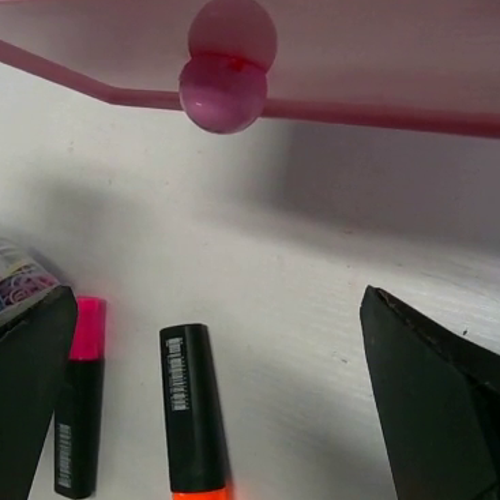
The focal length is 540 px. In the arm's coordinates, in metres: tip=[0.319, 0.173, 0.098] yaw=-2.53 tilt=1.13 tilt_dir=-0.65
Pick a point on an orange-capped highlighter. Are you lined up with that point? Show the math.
Orange-capped highlighter: pixel (192, 413)
Spot straight below the gripper: (336, 308)
Error right in the image ≈ -0.064 m
Error up in the image ≈ -0.046 m
Image right, in the arm's axes = (cos(yaw), sin(yaw)) = (cos(-2.53), sin(-2.53)) = (-0.819, -0.574)
Image up, in the arm's axes = (-sin(yaw), cos(yaw)) = (0.574, -0.819)
Move = error right × image right + error up × image up = -0.064 × (-0.819, -0.574) + (-0.046) × (0.574, -0.819) = (0.026, 0.074) m
Target = tip + move = (0.319, 0.173) + (0.026, 0.074) = (0.345, 0.247) m
Distance to move = √(0.026² + 0.074²) = 0.078 m
Lined up (within 0.02 m)? 0.078 ≥ 0.02, so no
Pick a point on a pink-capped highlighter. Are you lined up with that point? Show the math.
Pink-capped highlighter: pixel (78, 409)
Spot straight below the gripper: (336, 308)
Error right in the image ≈ -0.140 m
Error up in the image ≈ -0.051 m
Image right, in the arm's axes = (cos(yaw), sin(yaw)) = (cos(-2.53), sin(-2.53)) = (-0.819, -0.574)
Image up, in the arm's axes = (-sin(yaw), cos(yaw)) = (0.574, -0.819)
Move = error right × image right + error up × image up = -0.140 × (-0.819, -0.574) + (-0.051) × (0.574, -0.819) = (0.085, 0.122) m
Target = tip + move = (0.319, 0.173) + (0.085, 0.122) = (0.404, 0.295) m
Distance to move = √(0.085² + 0.122²) = 0.149 m
Lined up (within 0.02 m)? 0.149 ≥ 0.02, so no
